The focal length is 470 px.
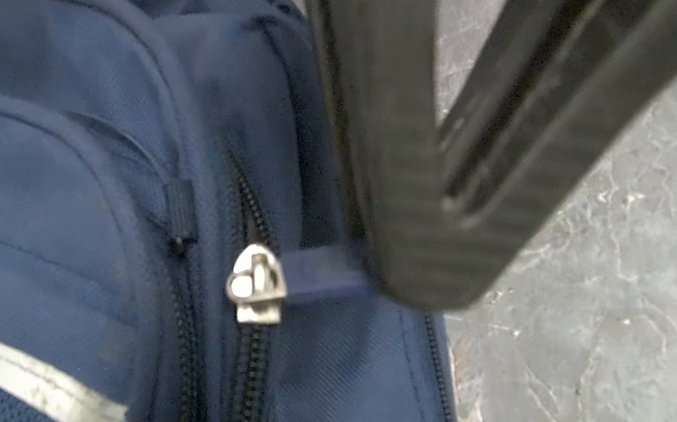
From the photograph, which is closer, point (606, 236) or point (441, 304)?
point (441, 304)

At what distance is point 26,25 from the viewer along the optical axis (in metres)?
0.12

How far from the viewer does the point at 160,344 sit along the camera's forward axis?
0.08 m

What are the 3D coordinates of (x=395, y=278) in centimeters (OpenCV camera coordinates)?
(0.8, 1.0, 7.8)

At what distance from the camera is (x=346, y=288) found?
0.283ft

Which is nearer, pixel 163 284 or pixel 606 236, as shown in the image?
pixel 163 284

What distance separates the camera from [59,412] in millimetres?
80

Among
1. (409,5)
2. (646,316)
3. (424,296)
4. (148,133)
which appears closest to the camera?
(409,5)

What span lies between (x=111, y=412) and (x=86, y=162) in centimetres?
4.9

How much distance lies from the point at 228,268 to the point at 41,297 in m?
0.04

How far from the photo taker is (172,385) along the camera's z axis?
7.9cm

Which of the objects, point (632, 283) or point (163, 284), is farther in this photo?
point (632, 283)

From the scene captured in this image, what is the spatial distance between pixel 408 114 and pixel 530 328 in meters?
0.16

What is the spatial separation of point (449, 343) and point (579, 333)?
1.72 inches

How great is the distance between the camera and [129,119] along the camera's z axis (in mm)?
103

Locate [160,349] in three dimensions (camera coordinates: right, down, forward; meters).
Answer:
(-0.033, 0.024, 0.080)

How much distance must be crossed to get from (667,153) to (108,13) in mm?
205

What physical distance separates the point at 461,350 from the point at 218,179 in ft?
0.46

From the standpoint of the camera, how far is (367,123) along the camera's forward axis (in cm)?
6.7

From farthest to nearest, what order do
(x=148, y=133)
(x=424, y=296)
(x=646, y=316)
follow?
(x=646, y=316)
(x=148, y=133)
(x=424, y=296)

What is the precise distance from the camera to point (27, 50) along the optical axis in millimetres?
121

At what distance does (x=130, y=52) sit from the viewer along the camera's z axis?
0.11 m

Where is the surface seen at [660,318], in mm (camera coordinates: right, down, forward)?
(107, 36, 192)
